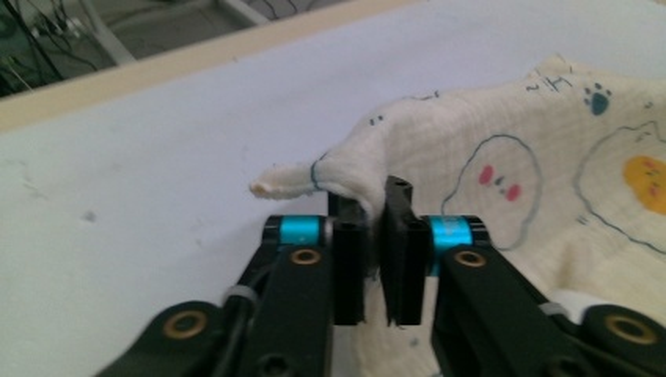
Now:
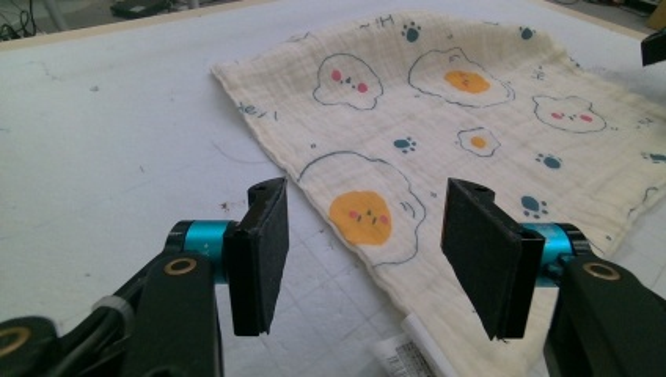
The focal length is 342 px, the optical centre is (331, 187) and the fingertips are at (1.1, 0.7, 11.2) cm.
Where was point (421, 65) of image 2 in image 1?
[601, 151]
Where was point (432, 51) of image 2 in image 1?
[621, 128]
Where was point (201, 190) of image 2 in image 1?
out of view
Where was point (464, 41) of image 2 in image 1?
[662, 111]
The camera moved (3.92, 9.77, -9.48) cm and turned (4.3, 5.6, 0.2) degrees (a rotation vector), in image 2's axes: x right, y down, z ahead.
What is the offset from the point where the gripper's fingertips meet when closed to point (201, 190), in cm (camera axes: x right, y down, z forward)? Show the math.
Same point in image 1: out of view, so can't triangulate
Depth ≈ 18.2 cm
Right of the camera = (x − centre x) × depth ÷ focal length = (201 − 331) × 18.2 ÷ 342 = -6.9 cm
Down from the camera = (y − centre y) × depth ÷ focal length = (190 − 187) × 18.2 ÷ 342 = 0.2 cm
From the fingertips = (right, down, depth) − fingertips = (-6.9, 0.2, 18.2) − (1.1, 0.7, 11.2) = (-8.0, -0.5, 7.0) cm
Between the fingers? no
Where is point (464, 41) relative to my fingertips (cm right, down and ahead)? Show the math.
Same point in image 1: (662, 111)
Lens distortion: small
Corrected for the turn = (662, 111) rotated by (-4.3, -5.6, -0.2) degrees = (599, 142)
Disparity in x = 599 − 464 = 135 px
Pixels from centre = 599 − 331 = 268 px
Depth = (focal length × move right − pixels from centre × move ahead) ÷ disparity = (342 × 3.92 − 268 × (-9.48)) ÷ 135 = (1340.64 − (-2540.64)) ÷ 135 = 3881.28 ÷ 135 = 28.8 cm
Right of the camera ≈ 11.2 cm
Down from the camera ≈ -12.4 cm
From the fingertips = (right, down, depth) − fingertips = (11.2, -12.4, 28.8) − (1.1, 0.7, 11.2) = (10.1, -13.1, 17.6) cm
Between the fingers? no
